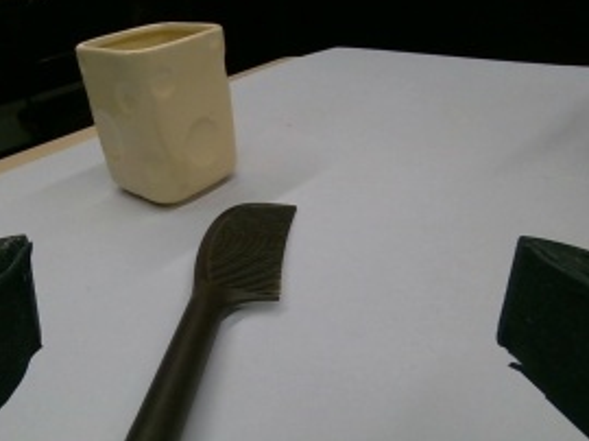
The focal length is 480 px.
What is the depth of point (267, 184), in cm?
36.6
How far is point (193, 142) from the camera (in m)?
0.33
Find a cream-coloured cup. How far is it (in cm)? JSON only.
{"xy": [153, 66], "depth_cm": 28.8}
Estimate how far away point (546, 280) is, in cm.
7.9
